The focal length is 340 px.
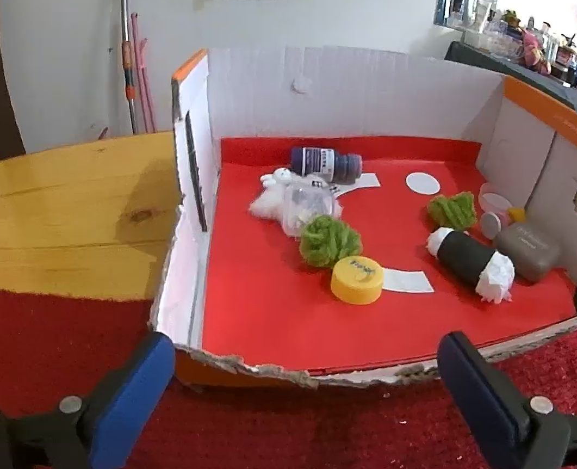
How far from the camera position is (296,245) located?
0.216m

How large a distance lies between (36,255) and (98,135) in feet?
3.935

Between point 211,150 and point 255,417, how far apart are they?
20.3 cm

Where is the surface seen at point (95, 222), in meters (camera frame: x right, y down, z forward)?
(-0.159, -0.011, 0.242)

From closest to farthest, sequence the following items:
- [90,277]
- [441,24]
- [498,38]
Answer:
[90,277] → [498,38] → [441,24]

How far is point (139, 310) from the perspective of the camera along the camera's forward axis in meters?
0.177

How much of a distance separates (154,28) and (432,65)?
3.551 ft

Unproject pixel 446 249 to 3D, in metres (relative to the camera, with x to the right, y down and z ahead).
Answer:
(0.100, 0.009, 0.195)

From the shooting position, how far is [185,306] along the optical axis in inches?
6.01

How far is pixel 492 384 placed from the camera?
0.229ft

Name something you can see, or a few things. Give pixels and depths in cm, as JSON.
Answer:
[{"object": "open-fronted box", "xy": [359, 87], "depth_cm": 25.7}]

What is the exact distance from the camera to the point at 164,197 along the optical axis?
0.268 m

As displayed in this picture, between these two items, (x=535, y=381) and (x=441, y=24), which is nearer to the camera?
(x=535, y=381)

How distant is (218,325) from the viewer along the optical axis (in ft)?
0.541

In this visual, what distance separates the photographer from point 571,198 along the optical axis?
186 mm

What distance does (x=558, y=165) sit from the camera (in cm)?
19.7

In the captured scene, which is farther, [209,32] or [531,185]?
[209,32]

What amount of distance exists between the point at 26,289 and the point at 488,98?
0.421m
